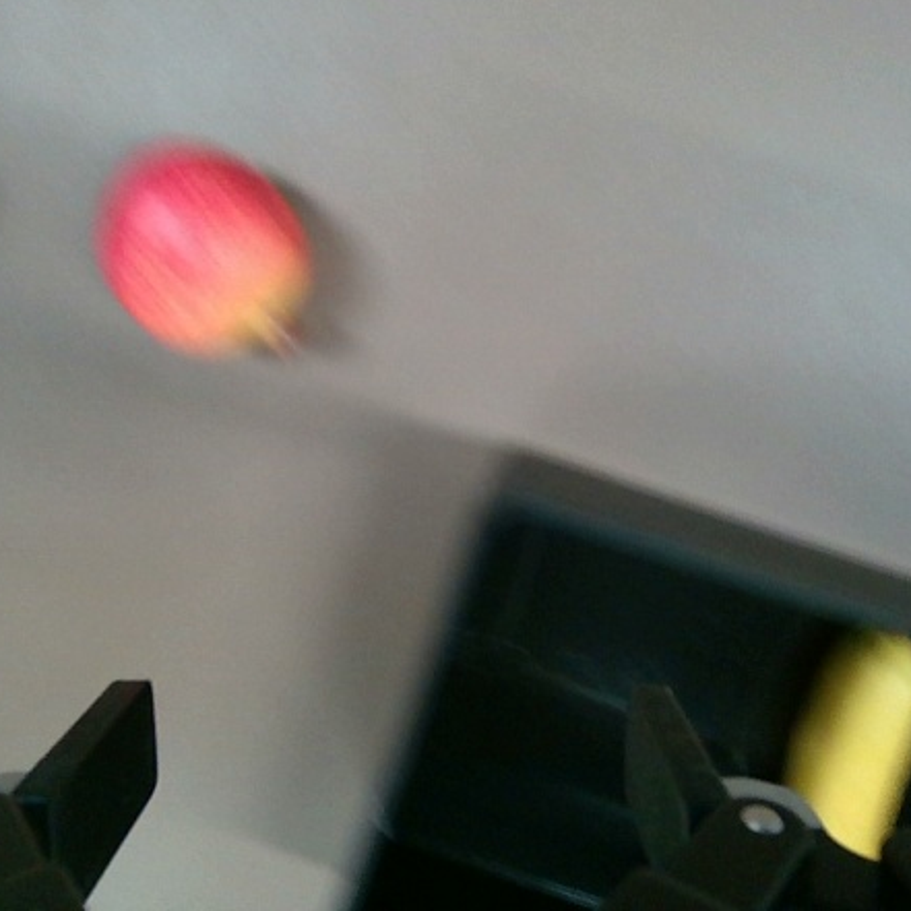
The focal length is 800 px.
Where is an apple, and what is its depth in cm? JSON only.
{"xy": [201, 244], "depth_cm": 29.0}
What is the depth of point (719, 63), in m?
0.321
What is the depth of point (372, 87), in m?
0.336
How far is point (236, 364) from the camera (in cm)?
37.0
